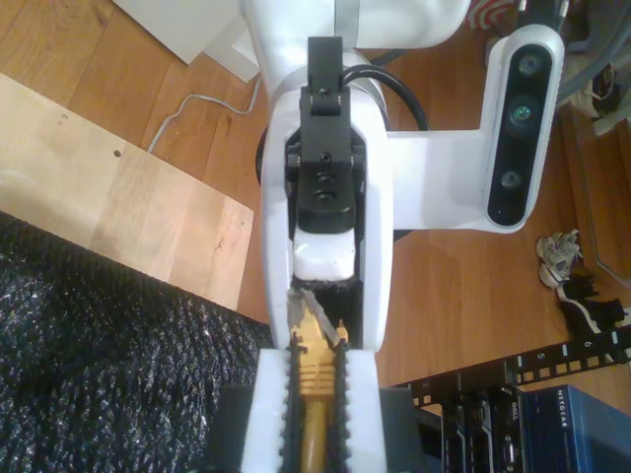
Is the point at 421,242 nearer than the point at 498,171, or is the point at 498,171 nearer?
the point at 498,171

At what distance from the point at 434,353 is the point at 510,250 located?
857mm

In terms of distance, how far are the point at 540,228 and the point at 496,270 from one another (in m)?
0.578

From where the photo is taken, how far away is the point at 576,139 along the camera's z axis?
3.503 metres

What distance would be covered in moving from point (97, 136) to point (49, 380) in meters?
0.309

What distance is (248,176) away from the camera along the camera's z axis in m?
1.900

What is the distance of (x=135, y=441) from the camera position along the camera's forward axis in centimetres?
21.0

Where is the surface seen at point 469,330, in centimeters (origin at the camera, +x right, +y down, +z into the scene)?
(57.2, 37.5, 234.2)

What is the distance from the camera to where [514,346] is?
2519mm

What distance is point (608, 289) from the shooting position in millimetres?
3027

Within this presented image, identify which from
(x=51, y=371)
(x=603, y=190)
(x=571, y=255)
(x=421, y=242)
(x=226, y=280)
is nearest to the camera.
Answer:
(x=51, y=371)

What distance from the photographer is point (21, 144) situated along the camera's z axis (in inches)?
23.56

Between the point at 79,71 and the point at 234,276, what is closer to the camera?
the point at 234,276

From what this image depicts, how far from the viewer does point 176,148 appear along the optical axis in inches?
68.60

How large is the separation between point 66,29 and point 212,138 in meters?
0.488

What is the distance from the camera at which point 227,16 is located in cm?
174.6

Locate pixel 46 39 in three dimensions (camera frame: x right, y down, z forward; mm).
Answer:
(-723, -510, 1586)
